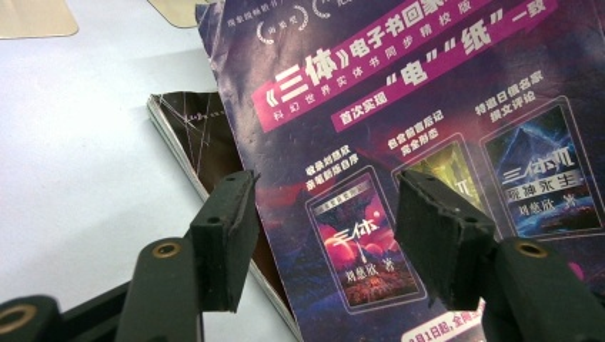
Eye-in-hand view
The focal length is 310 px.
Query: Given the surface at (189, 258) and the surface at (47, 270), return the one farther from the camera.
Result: Depth comparison of the surface at (189, 258) and the surface at (47, 270): the farther is the surface at (47, 270).
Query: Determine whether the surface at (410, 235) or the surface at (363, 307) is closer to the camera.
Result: Between the surface at (410, 235) and the surface at (363, 307), the one that comes first in depth is the surface at (410, 235).
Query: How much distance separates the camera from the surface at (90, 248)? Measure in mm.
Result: The camera is separated from the surface at (90, 248) by 139 millimetres.
